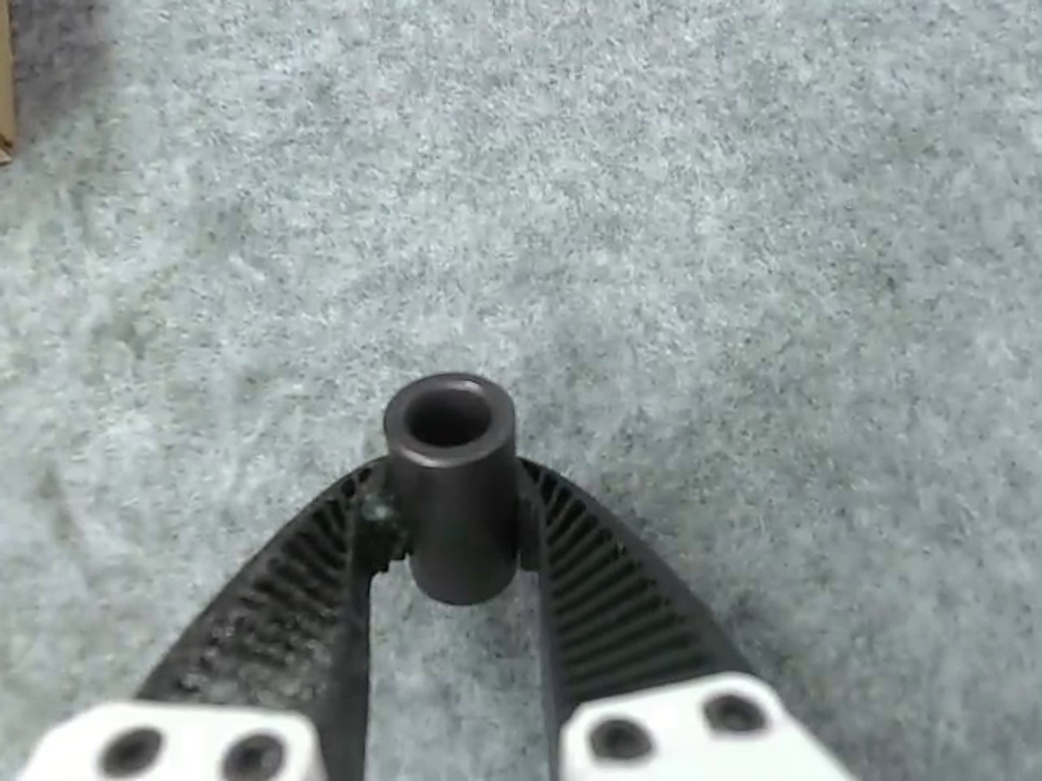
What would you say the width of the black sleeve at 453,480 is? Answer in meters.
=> Around 0.019 meters, I'd say.
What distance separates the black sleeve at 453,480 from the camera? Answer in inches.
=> 4.1 inches, roughly.
